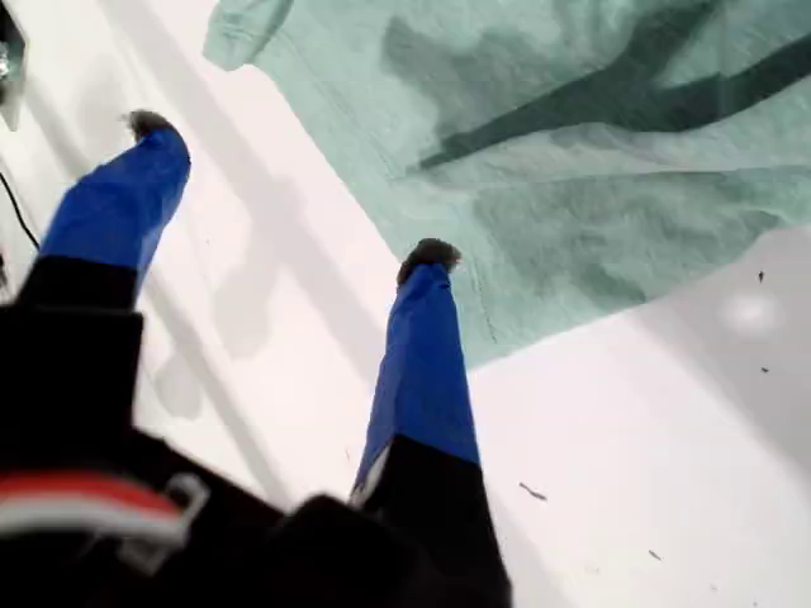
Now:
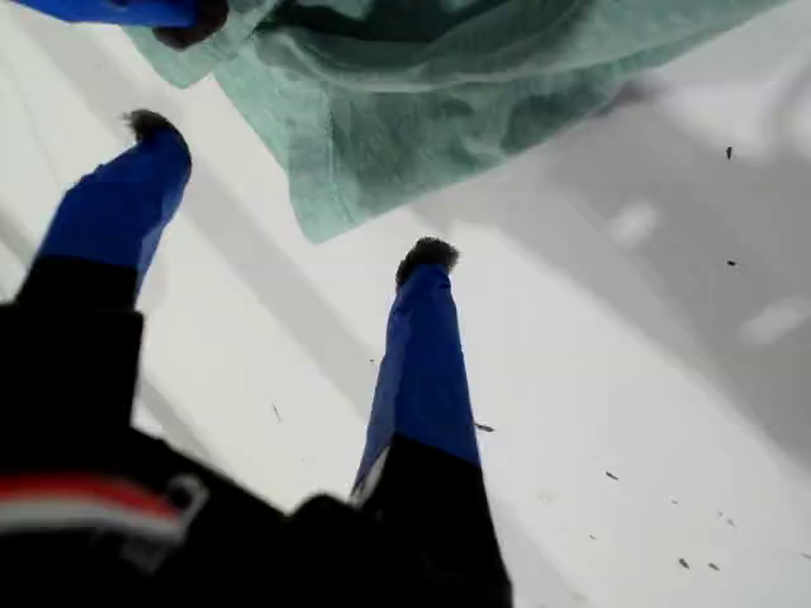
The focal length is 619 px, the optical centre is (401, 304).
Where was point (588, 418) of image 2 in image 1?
[637, 496]
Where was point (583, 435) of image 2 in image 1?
[631, 511]
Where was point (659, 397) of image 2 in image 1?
[704, 483]
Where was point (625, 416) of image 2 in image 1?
[671, 498]
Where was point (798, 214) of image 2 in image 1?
out of view
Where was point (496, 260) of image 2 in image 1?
[566, 342]
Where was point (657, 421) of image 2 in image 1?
[700, 506]
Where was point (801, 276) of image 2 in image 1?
out of view
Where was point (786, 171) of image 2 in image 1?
out of view
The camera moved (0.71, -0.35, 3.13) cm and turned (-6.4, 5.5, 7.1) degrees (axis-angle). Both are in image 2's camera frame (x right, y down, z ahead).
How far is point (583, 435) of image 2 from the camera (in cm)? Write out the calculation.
Same point in image 1: (631, 511)
Lens distortion: small
Without the rotation = (631, 511) rotated by (6.4, -5.5, -7.1) degrees = (578, 407)
Disparity in y = 407 - 435 = -28 px
Pixels from centre = 407 - 304 = 103 px
Depth = (focal length * move down - pixels from centre * move ahead) / disparity = (619 * (-0.35) - 103 * 3.13) / (-28) = (-216.65 - 322.39) / (-28) = -539.04 / (-28) = 19.3 cm
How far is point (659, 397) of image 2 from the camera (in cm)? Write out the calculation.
Same point in image 1: (704, 483)
Lens distortion: small
Without the rotation = (704, 483) rotated by (6.4, -5.5, -7.1) degrees = (642, 372)
Disparity in y = 372 - 397 = -25 px
Pixels from centre = 372 - 304 = 68 px
Depth = (focal length * move down - pixels from centre * move ahead) / disparity = (619 * (-0.35) - 68 * 3.13) / (-25) = (-216.65 - 212.84) / (-25) = -429.49 / (-25) = 17.2 cm
